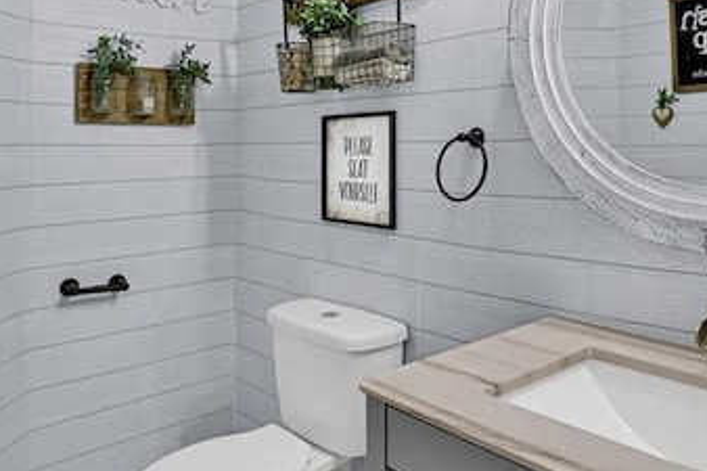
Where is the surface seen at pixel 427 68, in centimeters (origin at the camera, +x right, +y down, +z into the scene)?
(21, -48, 175)

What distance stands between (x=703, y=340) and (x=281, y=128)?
1.63 m

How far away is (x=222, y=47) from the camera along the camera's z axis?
253cm

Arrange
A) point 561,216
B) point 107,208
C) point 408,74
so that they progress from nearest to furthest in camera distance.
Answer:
point 561,216 → point 408,74 → point 107,208

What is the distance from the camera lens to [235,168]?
2614mm

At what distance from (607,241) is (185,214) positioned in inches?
65.0

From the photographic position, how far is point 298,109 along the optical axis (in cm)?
225

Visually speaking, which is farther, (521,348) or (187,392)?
(187,392)

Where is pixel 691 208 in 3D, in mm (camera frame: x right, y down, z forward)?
(663, -55, 1219)

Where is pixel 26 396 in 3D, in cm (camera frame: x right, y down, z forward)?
(-108, 52, 223)

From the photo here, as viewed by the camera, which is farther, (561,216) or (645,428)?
(561,216)

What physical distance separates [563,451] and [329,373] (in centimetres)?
106

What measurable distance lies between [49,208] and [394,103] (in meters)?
1.23

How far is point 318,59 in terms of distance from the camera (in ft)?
6.25

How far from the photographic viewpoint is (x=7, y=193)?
6.79 feet

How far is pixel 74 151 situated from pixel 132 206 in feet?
0.92

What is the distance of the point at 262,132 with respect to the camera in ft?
8.03

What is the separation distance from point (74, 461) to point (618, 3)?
2261 millimetres

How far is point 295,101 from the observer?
2.26 meters

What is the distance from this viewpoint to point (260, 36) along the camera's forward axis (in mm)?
2422

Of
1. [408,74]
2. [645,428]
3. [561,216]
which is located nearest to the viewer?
[645,428]

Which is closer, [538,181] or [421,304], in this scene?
[538,181]

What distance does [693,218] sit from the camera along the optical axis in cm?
122
